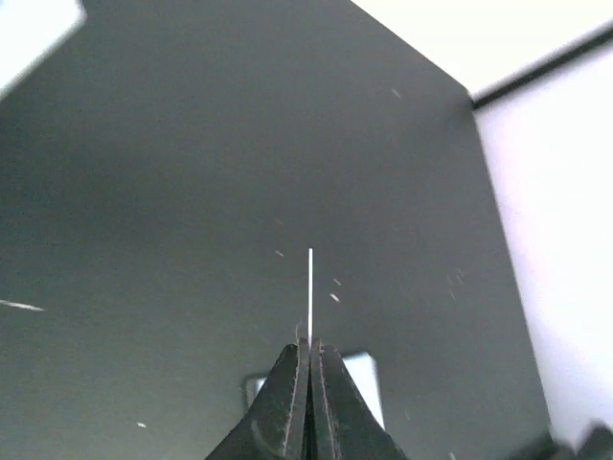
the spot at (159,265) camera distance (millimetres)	282
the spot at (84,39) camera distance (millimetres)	291
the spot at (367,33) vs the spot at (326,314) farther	spot at (367,33)
